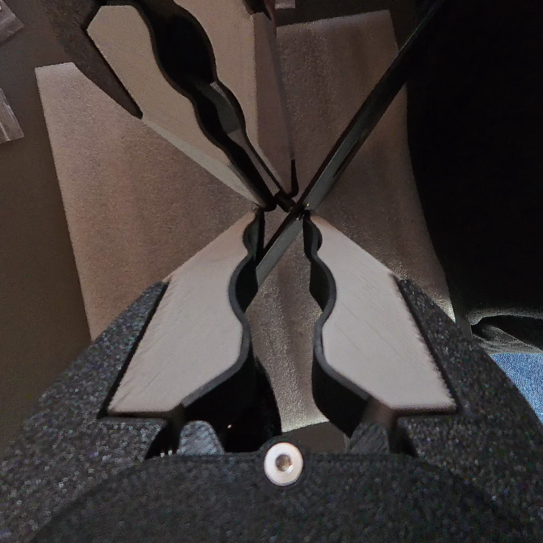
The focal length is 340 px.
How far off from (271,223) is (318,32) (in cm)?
15.8

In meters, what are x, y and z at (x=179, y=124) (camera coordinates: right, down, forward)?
(-0.036, -0.059, 0.131)

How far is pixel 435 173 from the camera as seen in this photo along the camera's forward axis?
0.238 m

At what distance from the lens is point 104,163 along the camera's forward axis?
10.24 inches

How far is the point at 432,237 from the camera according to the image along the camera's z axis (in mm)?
264

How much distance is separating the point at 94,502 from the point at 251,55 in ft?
0.413

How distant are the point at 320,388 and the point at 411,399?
0.020 meters

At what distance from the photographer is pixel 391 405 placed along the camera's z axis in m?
0.065

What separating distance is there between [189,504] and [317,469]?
0.062 ft

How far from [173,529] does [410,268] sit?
255mm

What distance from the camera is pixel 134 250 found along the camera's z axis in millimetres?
264

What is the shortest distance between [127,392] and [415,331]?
6.4 cm

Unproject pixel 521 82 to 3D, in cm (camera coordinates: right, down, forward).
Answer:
(12.9, -9.8, 15.9)

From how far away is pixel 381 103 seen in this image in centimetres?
15.6

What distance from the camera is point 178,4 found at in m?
0.116

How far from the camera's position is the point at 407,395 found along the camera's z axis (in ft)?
0.217

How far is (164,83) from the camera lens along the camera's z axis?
12.8 centimetres

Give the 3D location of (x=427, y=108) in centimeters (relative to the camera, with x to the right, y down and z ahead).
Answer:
(11.6, -12.1, 23.4)
